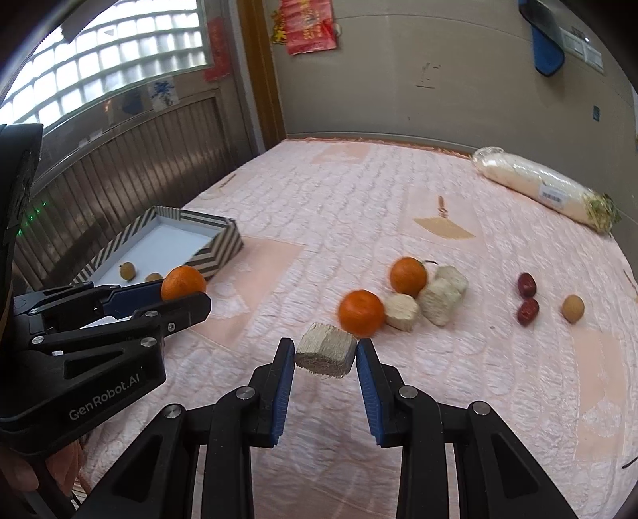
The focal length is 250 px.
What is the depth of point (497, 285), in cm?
19.3
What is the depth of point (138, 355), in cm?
6.6
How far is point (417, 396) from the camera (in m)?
0.071
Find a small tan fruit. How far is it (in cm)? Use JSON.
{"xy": [127, 269], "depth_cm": 24.8}
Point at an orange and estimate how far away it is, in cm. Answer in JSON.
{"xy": [362, 312], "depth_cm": 16.4}
